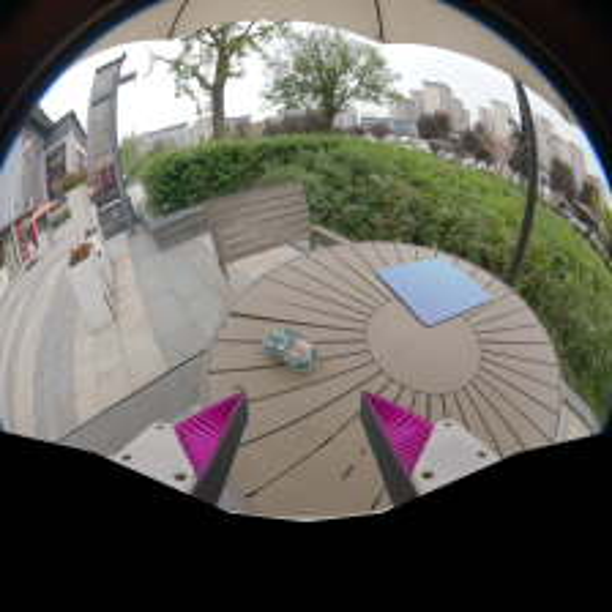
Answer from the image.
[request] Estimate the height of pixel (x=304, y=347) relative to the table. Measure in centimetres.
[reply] About 2.6cm.
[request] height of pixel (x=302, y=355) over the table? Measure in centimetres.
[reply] About 2.2cm.
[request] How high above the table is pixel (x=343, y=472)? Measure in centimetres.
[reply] About 0.0cm.
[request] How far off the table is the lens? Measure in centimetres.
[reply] About 31.4cm.
